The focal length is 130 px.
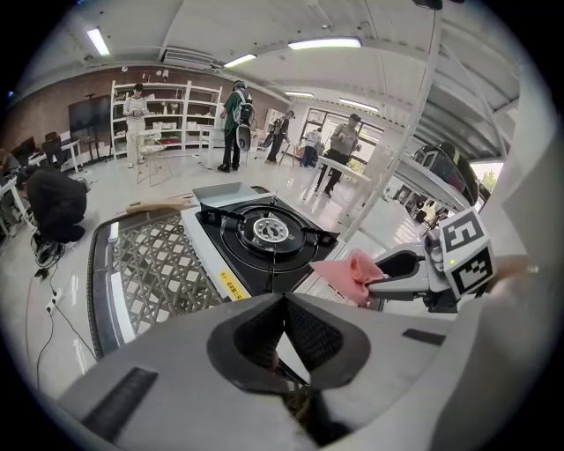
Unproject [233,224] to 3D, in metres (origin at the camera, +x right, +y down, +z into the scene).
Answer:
(-0.089, -0.004, 0.228)

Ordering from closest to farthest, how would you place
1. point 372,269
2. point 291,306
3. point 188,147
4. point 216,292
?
point 291,306
point 372,269
point 216,292
point 188,147

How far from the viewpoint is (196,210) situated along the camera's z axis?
0.747ft

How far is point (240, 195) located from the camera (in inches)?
18.70

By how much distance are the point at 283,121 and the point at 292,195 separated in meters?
2.513

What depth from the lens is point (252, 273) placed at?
171 millimetres

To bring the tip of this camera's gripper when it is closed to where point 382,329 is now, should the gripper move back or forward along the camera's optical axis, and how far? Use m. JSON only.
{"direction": "back", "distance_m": 0.070}

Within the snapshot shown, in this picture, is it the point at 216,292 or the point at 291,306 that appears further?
the point at 216,292

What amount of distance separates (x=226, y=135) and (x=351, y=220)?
9.069ft

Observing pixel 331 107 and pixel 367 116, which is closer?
pixel 367 116

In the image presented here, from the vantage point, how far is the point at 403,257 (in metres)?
0.175

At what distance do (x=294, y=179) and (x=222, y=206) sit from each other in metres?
3.195

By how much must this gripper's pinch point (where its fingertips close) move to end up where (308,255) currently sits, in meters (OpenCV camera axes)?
(0.037, -0.004, 0.113)

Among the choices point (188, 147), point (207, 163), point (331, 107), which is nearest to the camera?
point (207, 163)

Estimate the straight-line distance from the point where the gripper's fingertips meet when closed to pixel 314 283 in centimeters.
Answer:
8.5

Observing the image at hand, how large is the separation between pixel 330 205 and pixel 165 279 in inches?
107.87

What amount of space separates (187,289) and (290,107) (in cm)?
671.8

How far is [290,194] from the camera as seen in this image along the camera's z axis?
7.889 ft

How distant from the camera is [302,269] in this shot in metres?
0.195

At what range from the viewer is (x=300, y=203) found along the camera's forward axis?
2228 mm

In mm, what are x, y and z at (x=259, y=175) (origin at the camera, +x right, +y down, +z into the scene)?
(-495, -1081, 2708)

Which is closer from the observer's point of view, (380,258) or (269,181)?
(380,258)

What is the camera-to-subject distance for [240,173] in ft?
8.332

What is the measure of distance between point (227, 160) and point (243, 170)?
18.81 inches

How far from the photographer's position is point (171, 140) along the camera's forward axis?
2.707m

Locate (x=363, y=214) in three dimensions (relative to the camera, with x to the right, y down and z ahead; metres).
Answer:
(0.421, -0.061, 0.628)

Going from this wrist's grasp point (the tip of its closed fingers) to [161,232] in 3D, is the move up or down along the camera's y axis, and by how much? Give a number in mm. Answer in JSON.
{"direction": "up", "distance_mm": 36}
